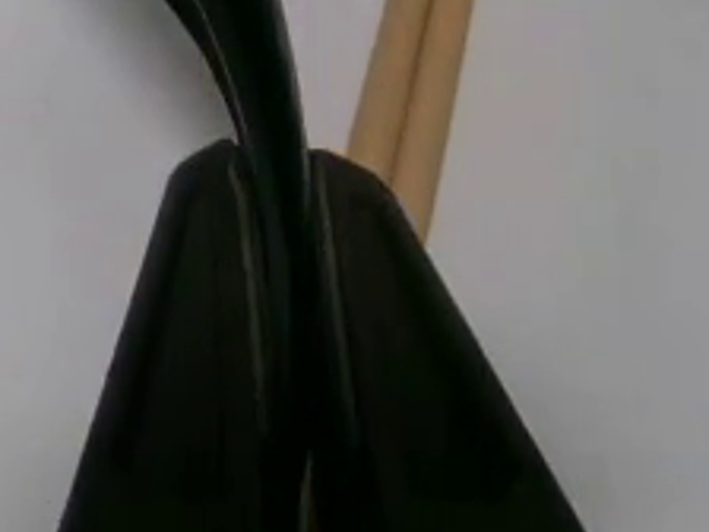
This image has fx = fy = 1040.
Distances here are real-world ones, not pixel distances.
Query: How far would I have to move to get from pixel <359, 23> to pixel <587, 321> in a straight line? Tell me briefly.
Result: It's about 2.1 in.
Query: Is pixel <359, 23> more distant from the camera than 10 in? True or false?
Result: false
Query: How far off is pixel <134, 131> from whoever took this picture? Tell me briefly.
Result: 5.6 in or so.
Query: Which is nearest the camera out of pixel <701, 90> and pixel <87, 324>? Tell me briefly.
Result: It's pixel <87, 324>.
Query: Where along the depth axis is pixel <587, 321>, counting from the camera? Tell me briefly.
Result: Somewhere near 6.0 in.
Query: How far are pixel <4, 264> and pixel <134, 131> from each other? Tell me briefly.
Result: Around 1.0 in.
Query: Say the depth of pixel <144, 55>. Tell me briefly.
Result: Approximately 5.7 in.
